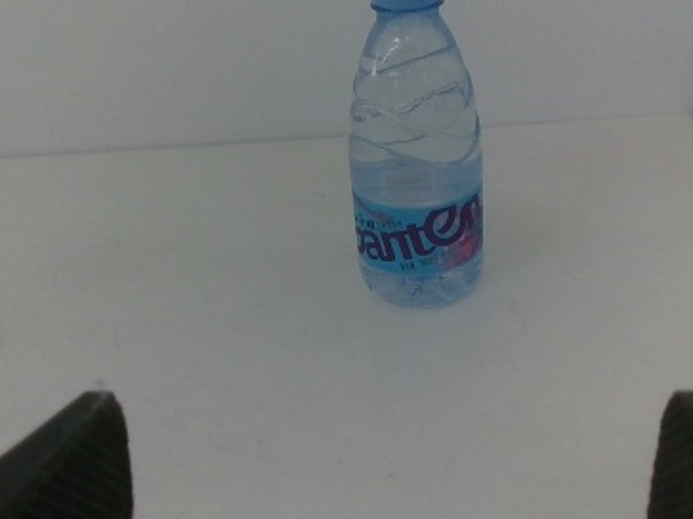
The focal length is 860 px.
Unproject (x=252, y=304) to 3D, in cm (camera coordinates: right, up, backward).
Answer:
(-5.0, -2.4, -45.8)

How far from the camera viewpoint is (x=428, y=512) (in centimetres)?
33.2

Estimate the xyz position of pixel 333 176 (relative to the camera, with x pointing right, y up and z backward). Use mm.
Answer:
(-9, 57, -586)

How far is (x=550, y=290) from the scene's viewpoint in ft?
1.470

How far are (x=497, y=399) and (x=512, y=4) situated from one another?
1.051 feet

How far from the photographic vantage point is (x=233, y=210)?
1.813ft

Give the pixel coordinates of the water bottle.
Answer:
(415, 151)

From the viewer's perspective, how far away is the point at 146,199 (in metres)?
0.577

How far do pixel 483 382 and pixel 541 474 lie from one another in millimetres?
58

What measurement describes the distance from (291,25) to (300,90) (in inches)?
1.94

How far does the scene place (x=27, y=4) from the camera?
1.968ft

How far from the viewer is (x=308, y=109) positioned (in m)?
0.639

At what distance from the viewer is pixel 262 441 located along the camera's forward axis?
370mm

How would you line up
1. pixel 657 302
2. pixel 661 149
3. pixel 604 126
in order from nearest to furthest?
1. pixel 657 302
2. pixel 661 149
3. pixel 604 126

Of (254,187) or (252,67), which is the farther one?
(252,67)

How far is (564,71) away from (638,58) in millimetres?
52

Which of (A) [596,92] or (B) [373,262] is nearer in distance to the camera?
(B) [373,262]

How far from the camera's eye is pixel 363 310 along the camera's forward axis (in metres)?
0.446
